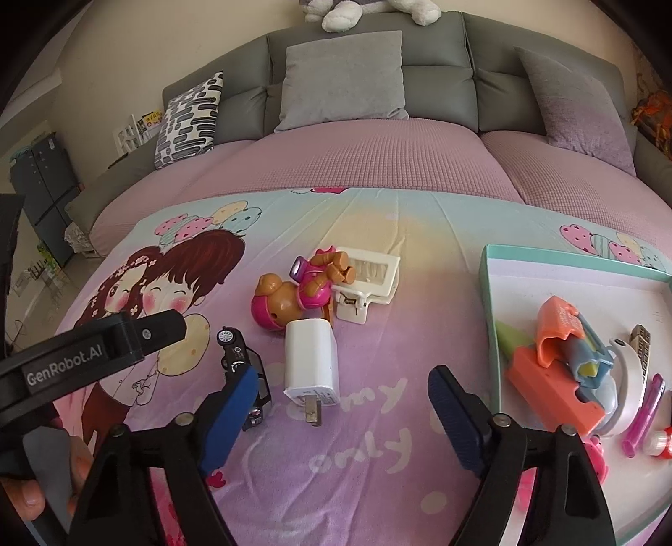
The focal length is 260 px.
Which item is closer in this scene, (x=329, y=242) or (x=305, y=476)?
(x=305, y=476)

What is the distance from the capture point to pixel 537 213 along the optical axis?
0.238 metres

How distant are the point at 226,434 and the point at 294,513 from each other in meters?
0.084

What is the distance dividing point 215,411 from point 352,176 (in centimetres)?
38.4

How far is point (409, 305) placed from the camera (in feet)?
0.614

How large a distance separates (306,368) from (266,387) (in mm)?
37

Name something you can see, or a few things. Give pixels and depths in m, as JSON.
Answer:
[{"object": "pink-and-brown toy pup", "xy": [294, 294], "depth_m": 0.172}, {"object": "cartoon-print sheet", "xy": [378, 441], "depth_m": 0.131}, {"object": "teal-rimmed tray", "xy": [489, 294], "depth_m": 0.146}, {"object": "white wall charger", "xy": [311, 363], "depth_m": 0.132}, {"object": "black toy car", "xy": [239, 353], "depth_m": 0.154}, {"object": "white clip", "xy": [369, 279], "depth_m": 0.181}]

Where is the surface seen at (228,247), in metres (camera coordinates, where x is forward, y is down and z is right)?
(0.271, -0.057, -0.127)

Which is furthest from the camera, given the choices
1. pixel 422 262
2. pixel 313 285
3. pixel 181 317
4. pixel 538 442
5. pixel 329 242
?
pixel 329 242

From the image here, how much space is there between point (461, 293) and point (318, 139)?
511 mm

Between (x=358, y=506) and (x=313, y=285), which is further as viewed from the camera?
(x=313, y=285)

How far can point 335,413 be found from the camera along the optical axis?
0.147m

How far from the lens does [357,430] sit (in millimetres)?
137

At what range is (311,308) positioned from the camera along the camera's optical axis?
172 millimetres

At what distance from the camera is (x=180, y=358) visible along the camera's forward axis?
189 mm

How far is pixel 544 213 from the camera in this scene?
0.782ft

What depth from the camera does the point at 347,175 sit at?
1.245 feet

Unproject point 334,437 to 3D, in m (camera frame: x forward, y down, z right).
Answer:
(0.137, 0.083, -0.004)
